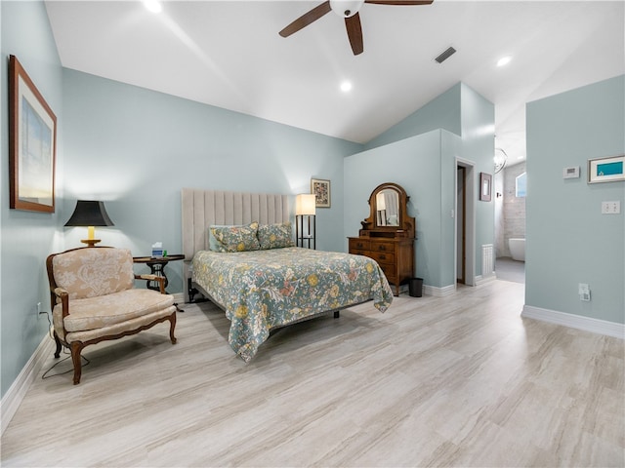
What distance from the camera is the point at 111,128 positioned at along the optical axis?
3.35 m

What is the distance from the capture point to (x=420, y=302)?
3.77 metres

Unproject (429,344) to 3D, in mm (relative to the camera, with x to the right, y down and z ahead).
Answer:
(1064, 1011, 2430)

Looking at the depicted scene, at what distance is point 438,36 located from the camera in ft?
11.4

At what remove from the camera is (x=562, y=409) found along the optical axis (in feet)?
5.18

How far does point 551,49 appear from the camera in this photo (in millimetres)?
3938

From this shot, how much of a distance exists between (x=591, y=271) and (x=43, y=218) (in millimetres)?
5180

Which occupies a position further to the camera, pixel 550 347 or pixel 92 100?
pixel 92 100

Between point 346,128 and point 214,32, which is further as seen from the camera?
point 346,128

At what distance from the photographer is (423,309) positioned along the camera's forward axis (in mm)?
3445

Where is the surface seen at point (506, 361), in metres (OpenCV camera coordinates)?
(1.55, 1.02, 2.12)

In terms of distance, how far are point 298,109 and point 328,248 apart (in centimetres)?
270

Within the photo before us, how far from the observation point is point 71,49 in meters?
2.89

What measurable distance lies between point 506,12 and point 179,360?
17.1 feet

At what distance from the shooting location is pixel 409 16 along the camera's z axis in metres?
3.14

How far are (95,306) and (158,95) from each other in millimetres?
2978

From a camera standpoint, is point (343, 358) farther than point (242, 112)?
No

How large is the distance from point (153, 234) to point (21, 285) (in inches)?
75.2

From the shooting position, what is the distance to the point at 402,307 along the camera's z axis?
354 centimetres

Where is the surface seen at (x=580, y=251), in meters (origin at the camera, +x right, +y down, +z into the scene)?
(2.77, 0.18, 2.75)

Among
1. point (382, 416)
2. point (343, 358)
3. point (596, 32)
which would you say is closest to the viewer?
point (382, 416)

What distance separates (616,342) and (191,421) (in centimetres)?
359

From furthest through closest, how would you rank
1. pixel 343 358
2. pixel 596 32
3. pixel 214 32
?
pixel 596 32 > pixel 214 32 > pixel 343 358
